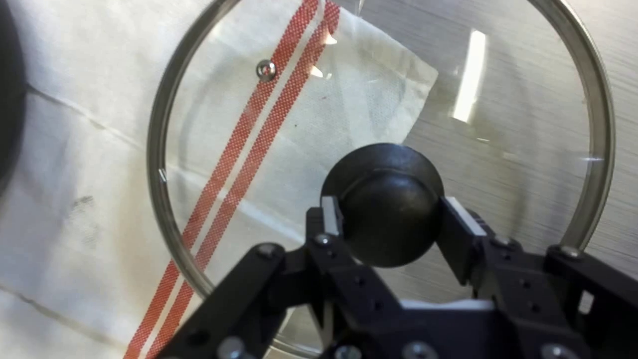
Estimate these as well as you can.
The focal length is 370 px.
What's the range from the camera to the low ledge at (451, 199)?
I can't find the low ledge in this picture.
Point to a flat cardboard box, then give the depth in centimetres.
I'd need a view that shows the flat cardboard box, and this one doesn't.
